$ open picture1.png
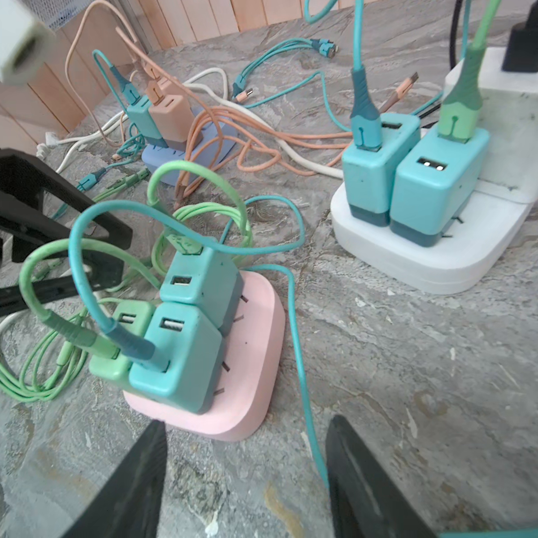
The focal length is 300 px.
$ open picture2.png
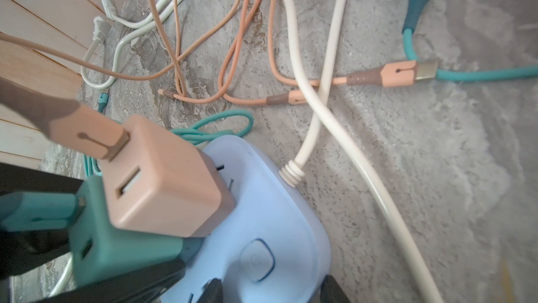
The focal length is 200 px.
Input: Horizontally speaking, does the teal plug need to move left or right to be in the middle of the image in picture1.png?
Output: right
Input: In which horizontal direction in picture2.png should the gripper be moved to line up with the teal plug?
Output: left
